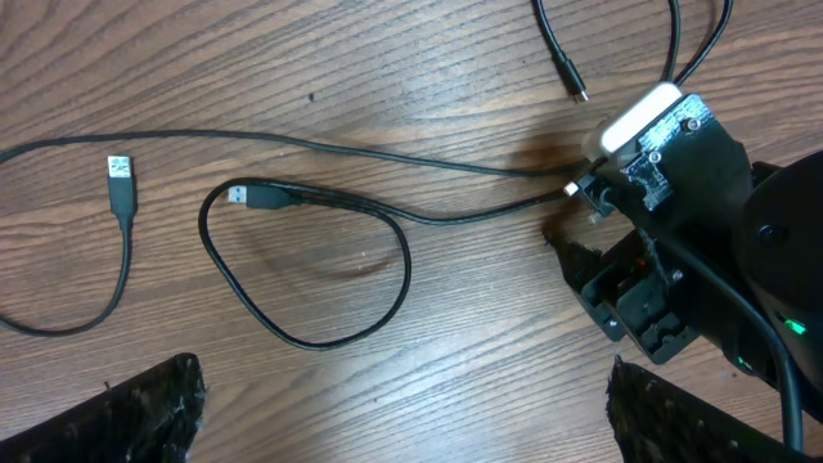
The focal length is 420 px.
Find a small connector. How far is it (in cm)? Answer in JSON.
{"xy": [121, 172], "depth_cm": 26.6}
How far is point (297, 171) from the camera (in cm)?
28.2
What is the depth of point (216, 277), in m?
0.30
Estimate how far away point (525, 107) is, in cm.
28.2
